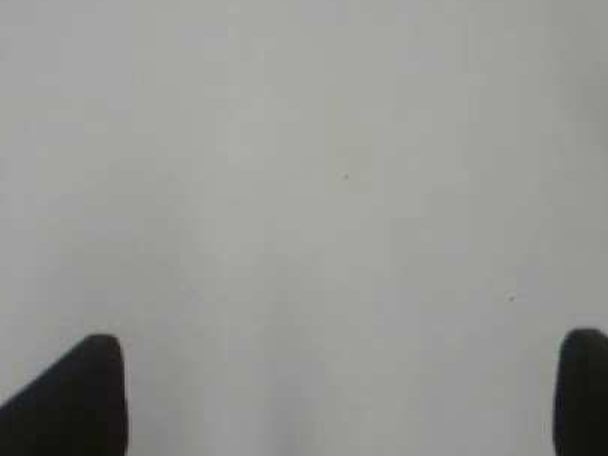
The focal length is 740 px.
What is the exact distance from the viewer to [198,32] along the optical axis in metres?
0.55

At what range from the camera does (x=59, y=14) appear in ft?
1.82

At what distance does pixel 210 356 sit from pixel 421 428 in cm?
10.9

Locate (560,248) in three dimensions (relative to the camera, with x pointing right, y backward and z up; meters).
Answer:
(0.149, -0.429, -0.012)

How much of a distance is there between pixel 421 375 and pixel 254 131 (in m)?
0.20

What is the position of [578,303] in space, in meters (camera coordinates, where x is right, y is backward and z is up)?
(0.150, -0.405, -0.041)

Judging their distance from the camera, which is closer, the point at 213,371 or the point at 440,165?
the point at 213,371

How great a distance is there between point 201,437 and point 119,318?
7.9cm

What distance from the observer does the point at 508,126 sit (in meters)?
0.49

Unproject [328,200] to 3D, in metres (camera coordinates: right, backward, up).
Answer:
(0.015, -0.447, 0.017)

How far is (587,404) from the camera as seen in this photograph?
0.10 meters

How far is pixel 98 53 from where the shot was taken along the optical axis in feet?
1.73

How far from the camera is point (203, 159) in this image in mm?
465

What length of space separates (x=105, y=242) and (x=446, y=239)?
0.640 feet

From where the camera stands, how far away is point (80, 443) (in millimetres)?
99

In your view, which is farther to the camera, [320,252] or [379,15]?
[379,15]

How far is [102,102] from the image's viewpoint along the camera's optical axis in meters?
0.49

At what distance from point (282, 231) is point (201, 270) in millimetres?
52

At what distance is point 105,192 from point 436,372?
0.716 feet

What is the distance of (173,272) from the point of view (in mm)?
411
